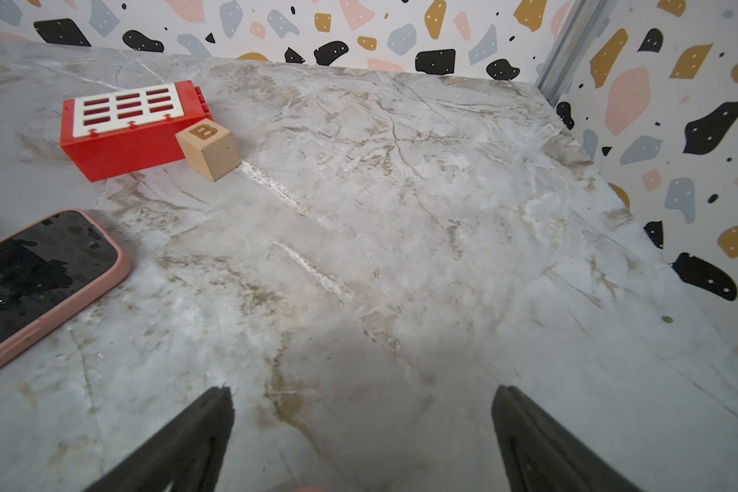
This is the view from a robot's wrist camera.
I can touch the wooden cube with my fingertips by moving 121 millimetres to the left, 57 millimetres up and 154 millimetres forward.
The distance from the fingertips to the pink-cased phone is 177 millimetres.
